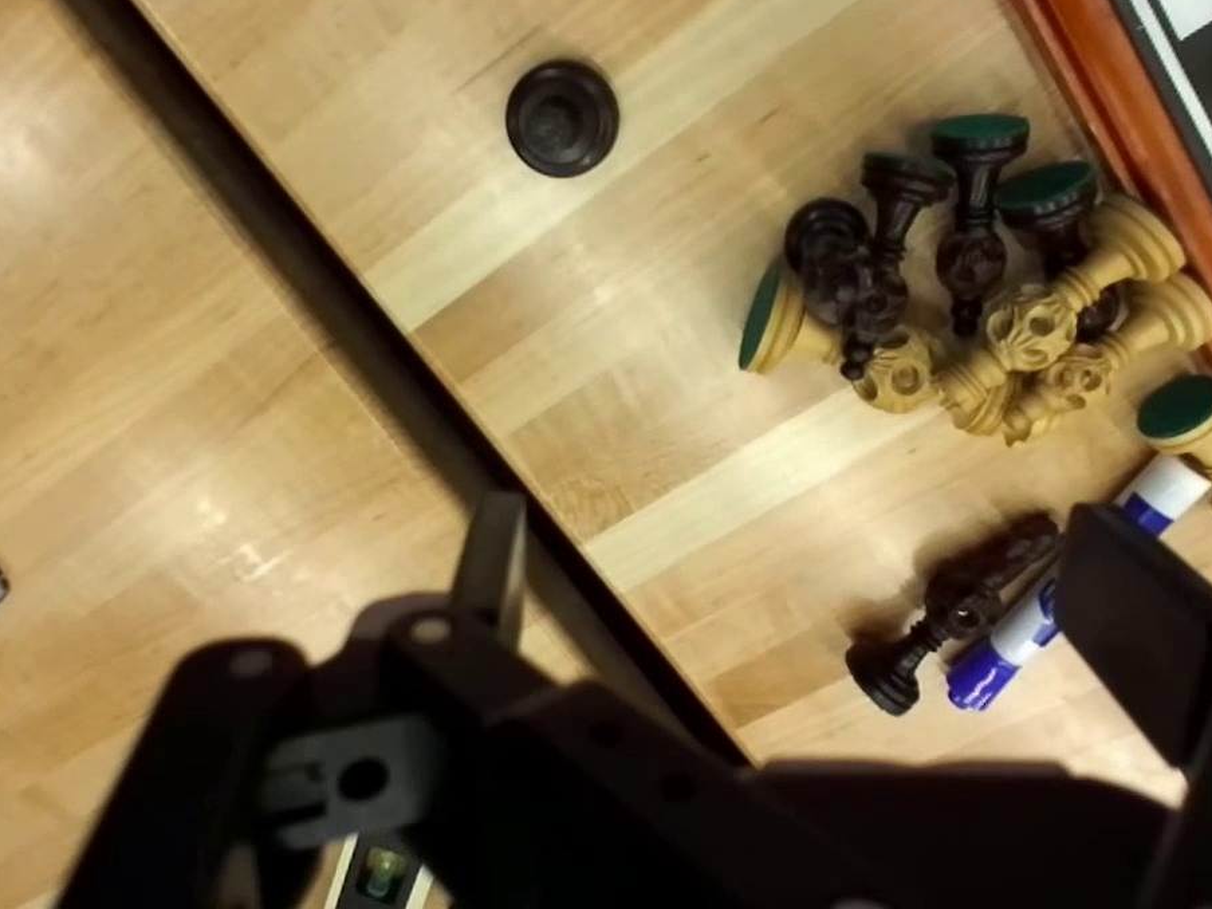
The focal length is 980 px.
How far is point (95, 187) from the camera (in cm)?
35.4
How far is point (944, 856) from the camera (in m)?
0.084
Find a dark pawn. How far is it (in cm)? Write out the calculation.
Position in the image: (562, 119)
Edge pixels: (561, 58), (561, 177)
Span in the image = 177 − 58 = 119 px
Physical span ≈ 3.6 cm
Distance from the camera = focal length × physical span / span in the image = 980 × 3.6 / 119 = 29.6 cm
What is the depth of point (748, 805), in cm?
8.1
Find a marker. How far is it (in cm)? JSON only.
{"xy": [1018, 634], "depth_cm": 35.4}
